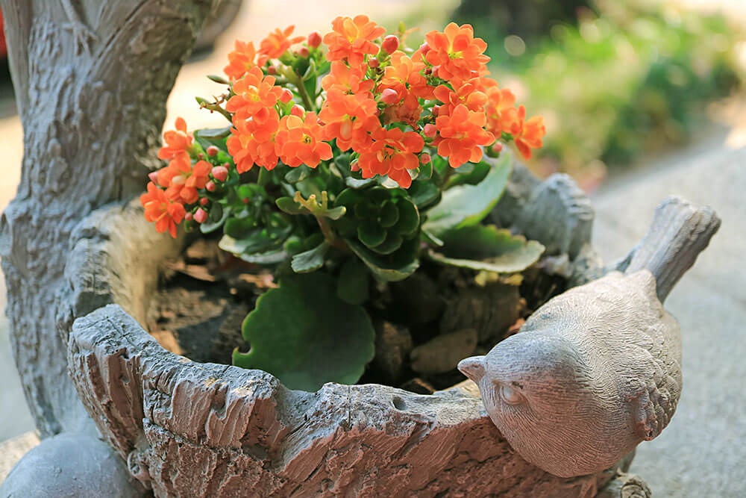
1. Check: the green leaf @ (307, 334) nearer than 23 cm to camera?
1: Yes
2: No
2
2. Quick one: depth of the orange flower cluster @ (350, 111)?
1: 35.5 cm
2: 16.3 cm
3: 7.5 cm
4: 3.4 cm
1
3. Along the viewing direction, how far away is the kalanchoe plant @ (344, 180)?
1: 174.1 cm
2: 85.1 cm
3: 41.5 cm
4: 20.3 cm
3
